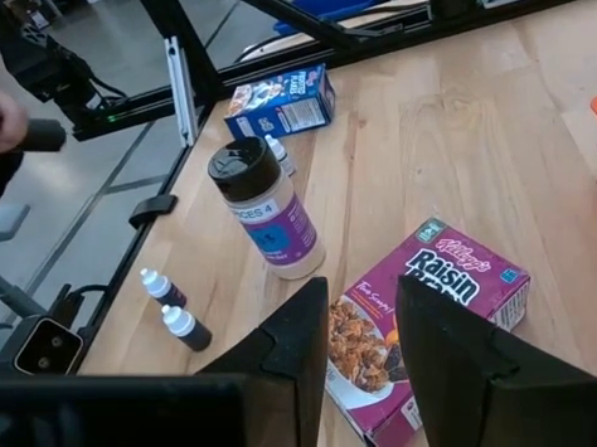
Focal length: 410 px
[request] Which way should the end effector shift to line up with the spice jar at (266, 209), left or right? Tell me briefly.
[reply] The spice jar at (266, 209) is positioned to the gripper's left.
[request] Does the TCP fall short of the spice jar at (266, 209) after 9 inches along its heading?
[reply] no
